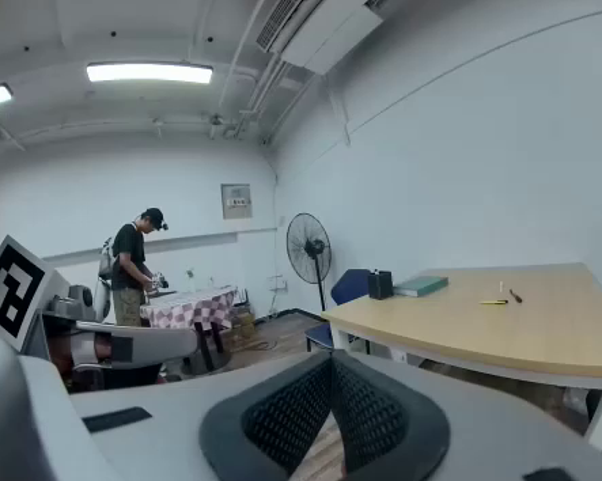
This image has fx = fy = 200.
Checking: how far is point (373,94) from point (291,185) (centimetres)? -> 166.1 cm
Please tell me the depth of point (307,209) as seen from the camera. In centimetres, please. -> 264.2 cm
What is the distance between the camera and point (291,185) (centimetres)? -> 294.8 cm
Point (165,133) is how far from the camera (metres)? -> 2.699 m
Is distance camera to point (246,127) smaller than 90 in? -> No
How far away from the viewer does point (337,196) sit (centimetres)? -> 212.8 cm
